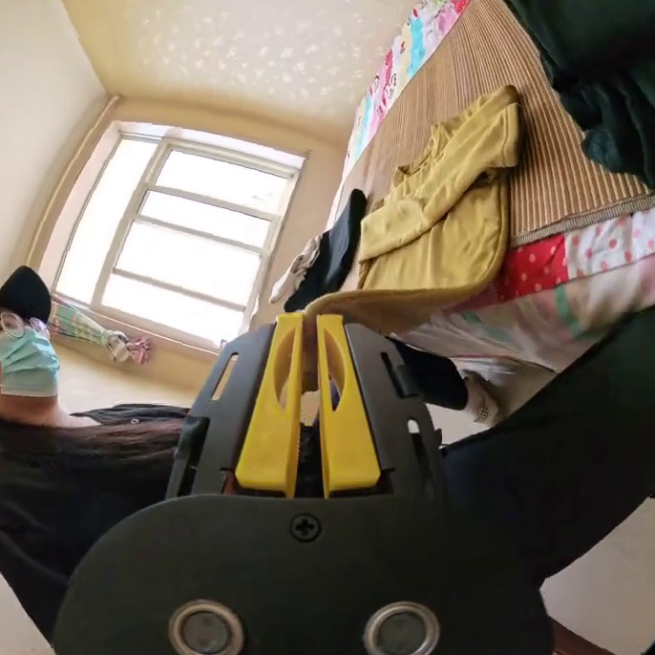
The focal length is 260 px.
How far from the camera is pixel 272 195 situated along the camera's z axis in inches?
91.04

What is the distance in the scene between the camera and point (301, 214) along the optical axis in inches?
85.82

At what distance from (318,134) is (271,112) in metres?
0.48

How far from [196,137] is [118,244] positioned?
4.383 feet

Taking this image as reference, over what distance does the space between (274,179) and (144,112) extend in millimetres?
1669

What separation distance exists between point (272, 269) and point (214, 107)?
178.7 centimetres

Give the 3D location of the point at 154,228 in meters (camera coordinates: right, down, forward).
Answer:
(-1.670, -0.962, 2.136)

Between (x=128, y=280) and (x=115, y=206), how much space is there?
88.0cm

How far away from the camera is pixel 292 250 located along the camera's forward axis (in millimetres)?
2186

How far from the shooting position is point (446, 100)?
0.49m

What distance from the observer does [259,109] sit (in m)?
1.90

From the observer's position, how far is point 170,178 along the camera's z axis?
215.5cm

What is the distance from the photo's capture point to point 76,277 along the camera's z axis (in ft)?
6.54

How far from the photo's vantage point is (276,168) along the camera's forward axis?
7.258 feet

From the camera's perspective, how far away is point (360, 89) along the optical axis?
60.02 inches

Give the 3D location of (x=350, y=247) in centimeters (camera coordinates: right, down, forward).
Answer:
(8.6, -28.4, 92.7)

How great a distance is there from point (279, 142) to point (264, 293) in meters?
1.42

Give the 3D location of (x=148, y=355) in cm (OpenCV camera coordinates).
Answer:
(-147.8, 24.2, 189.2)
